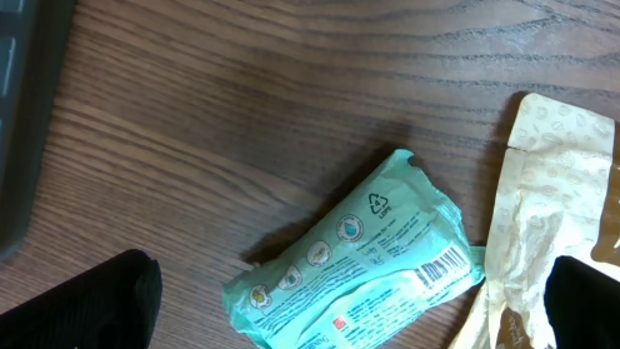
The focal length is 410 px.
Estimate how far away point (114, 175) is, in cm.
22.7
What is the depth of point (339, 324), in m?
0.205
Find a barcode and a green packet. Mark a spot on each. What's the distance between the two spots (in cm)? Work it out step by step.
Barcode: at (450, 263), depth ≈ 19.6 cm
Green packet: at (384, 262), depth ≈ 19.5 cm
Difference in the image plane ≈ 3.2 cm
Depth difference = 19.6 - 19.5 = 0.1 cm
Total distance = √(difference in the image plane² + depth difference²) = √(3.2² + 0.1²) = 3.2 cm
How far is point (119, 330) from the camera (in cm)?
8.3
